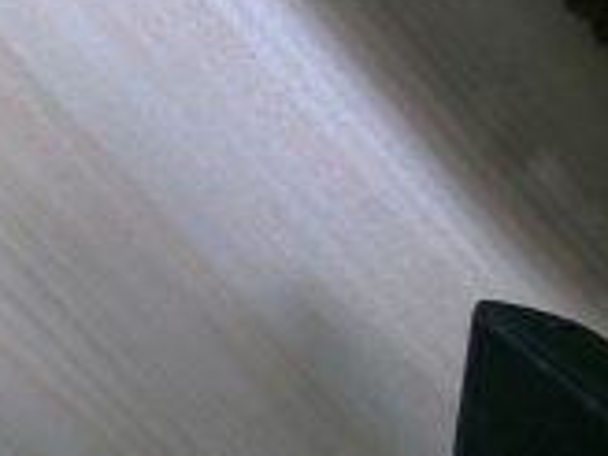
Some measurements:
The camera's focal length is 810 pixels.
Let me know the depth of point (x=320, y=24). [cm] Tell me briefly.

14 cm or so.

Camera-to-point (x=24, y=172) range (cm)? Tell me briefly.

13 cm from the camera.

From this vantage point, how far off is point (x=428, y=31) (cm)? Tell me briefly.

14 cm from the camera.

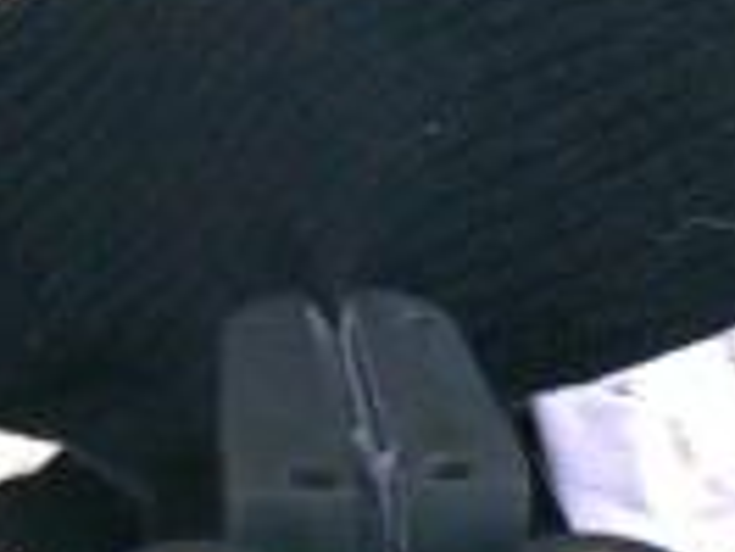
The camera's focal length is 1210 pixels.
Let me know the depth of point (x=425, y=420). [cm] Tell me briefly.

9 cm or so.

Camera-to-point (x=431, y=147) range (cm)? Tell me briefly.

16 cm from the camera.

From this vantage point, how far off is point (x=726, y=476) (cm)? Tell me briefly.

38 cm from the camera.

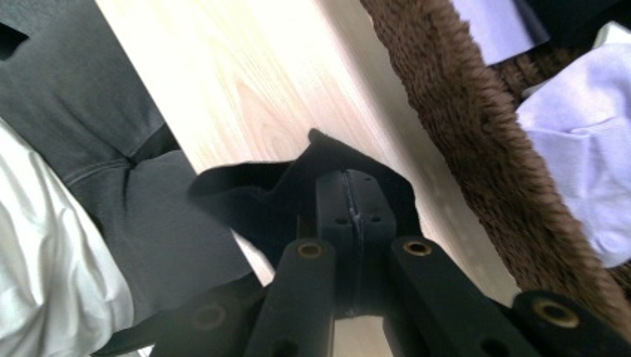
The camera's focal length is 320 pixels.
Let me know the depth of point (x=341, y=107). [cm] Tell me briefly.

24 cm or so.

Camera-to-point (x=537, y=173) range (cm)? Tell me briefly.

11 cm from the camera.

From this vantage point, how far off is point (x=357, y=326) (cm)? Tell me briefly.

26 cm from the camera.

